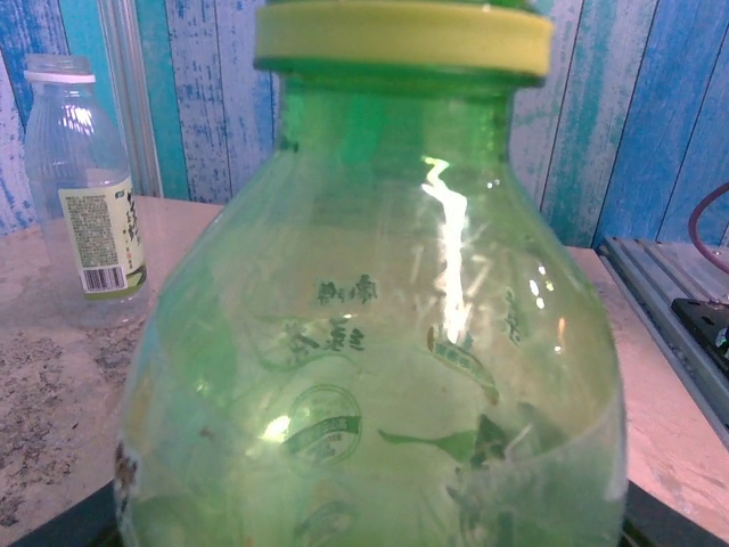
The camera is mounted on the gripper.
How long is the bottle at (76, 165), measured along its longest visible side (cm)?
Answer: 20 centimeters
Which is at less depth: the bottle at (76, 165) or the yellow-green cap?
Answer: the yellow-green cap
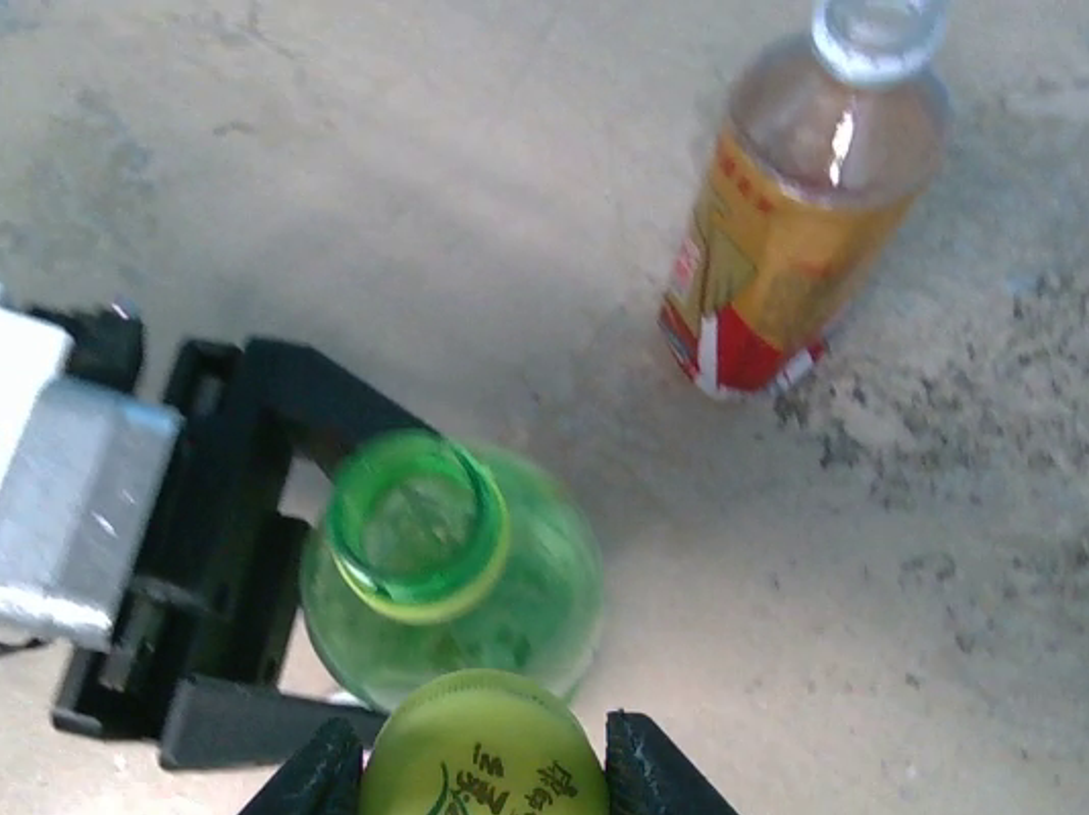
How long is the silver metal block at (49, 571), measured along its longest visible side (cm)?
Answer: 4 centimeters
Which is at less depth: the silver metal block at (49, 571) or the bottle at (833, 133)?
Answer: the silver metal block
